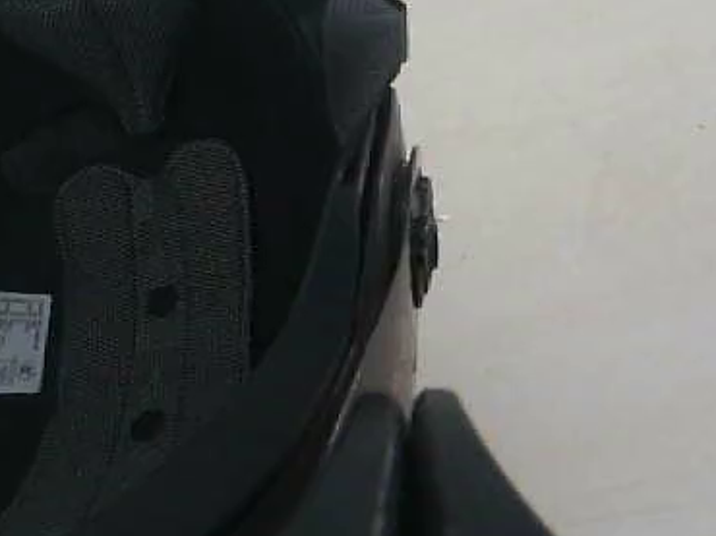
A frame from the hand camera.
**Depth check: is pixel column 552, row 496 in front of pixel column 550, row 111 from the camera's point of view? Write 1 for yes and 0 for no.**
1

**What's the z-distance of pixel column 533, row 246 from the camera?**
about 38.1 centimetres

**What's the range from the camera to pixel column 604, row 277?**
about 35.8 centimetres

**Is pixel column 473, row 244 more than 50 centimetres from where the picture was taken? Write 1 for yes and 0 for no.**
0

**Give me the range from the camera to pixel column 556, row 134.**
about 43.4 centimetres

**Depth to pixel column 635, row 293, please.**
about 34.8 centimetres

